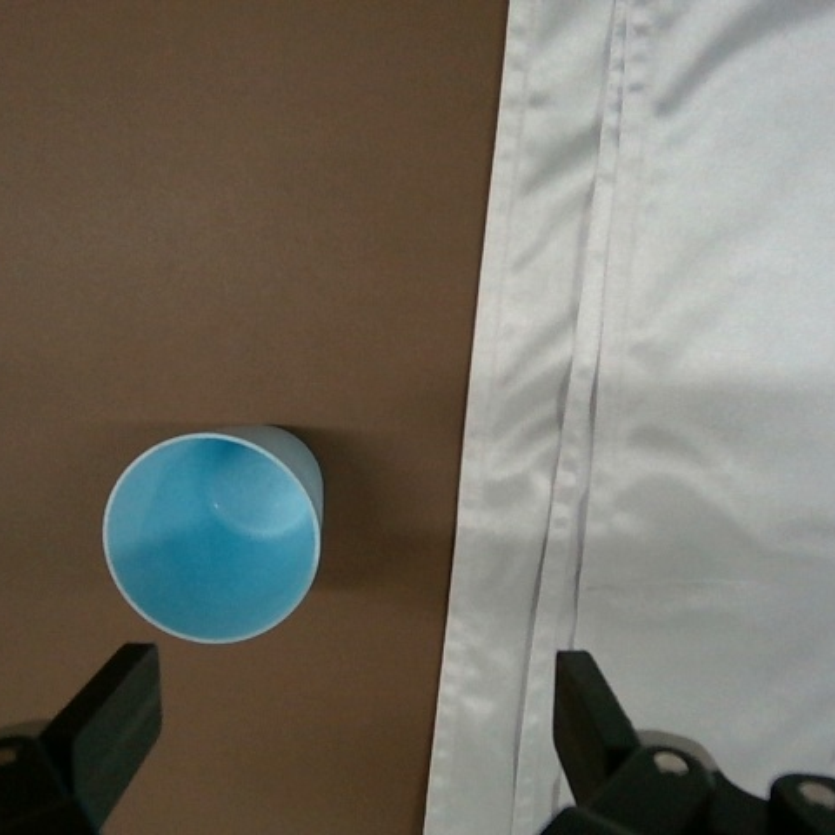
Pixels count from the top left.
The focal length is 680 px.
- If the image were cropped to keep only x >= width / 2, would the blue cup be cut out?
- Yes.
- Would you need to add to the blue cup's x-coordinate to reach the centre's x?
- Yes.
